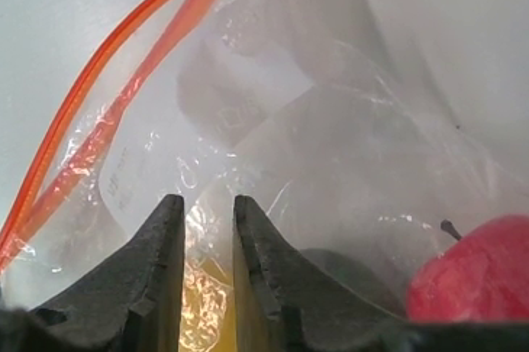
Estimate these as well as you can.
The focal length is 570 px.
Ignoring sideways offset, the red apple located at x=519, y=270 is ahead of the fingertips along the gripper's axis by 0.9 cm.
Laterally, the red apple located at x=519, y=270 lies away from the gripper tips by 11.1 cm to the right.
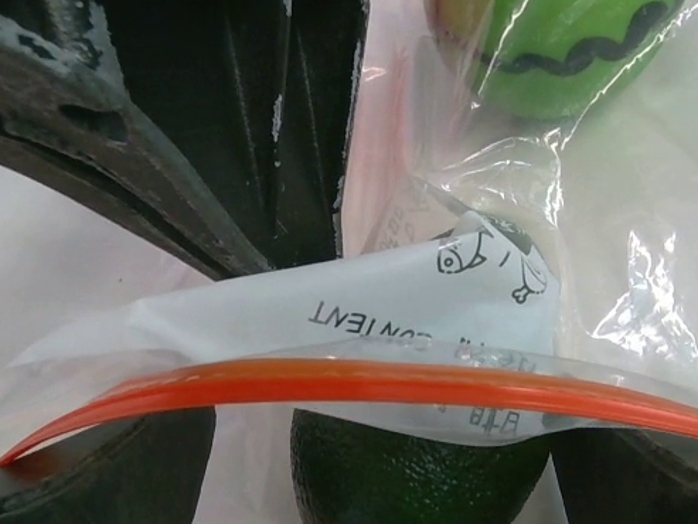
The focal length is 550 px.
Ignoring sideways offset, the light green fruit located at x=541, y=46 is ahead of the fingertips along the gripper's axis by 9.1 cm.
Laterally, the light green fruit located at x=541, y=46 lies away from the gripper tips by 5.0 cm to the right.
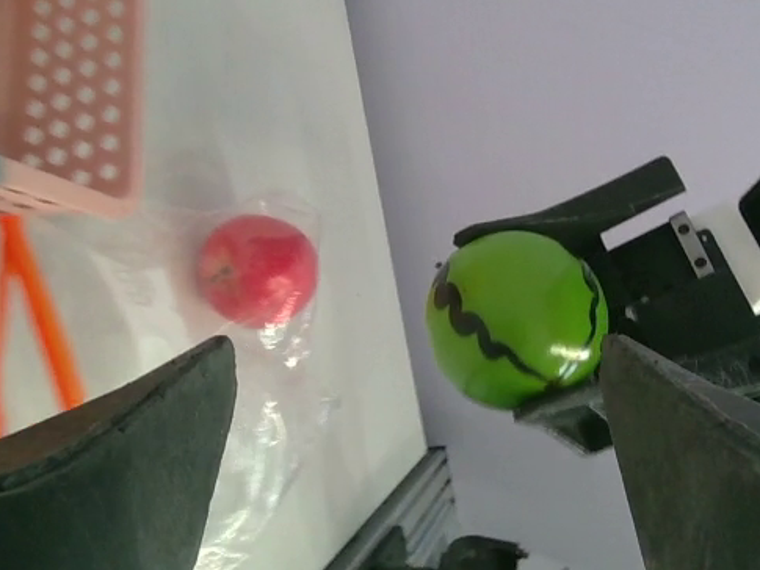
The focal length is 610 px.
Ignoring sideways offset, the red fake fruit located at x=256, y=260 is ahead of the fingertips along the gripper's axis by 18.3 cm.
Laterally, the red fake fruit located at x=256, y=260 lies away from the gripper tips by 10.8 cm to the left.
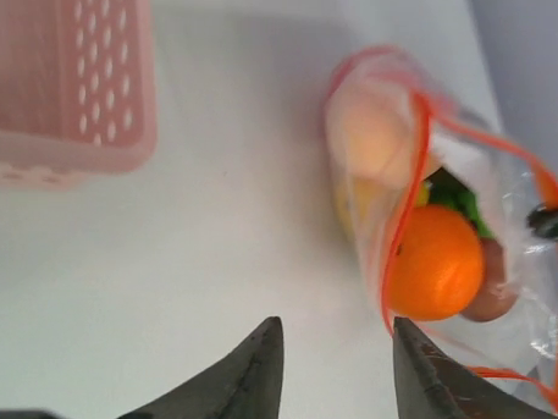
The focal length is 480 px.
Ignoring sideways offset, the pink slotted basket located at x=54, y=98 is ahead of the fingertips along the gripper's axis by 14.2 cm.
Laterally, the bag located at x=436, y=197 lies away from the gripper tips by 6.5 cm to the right.
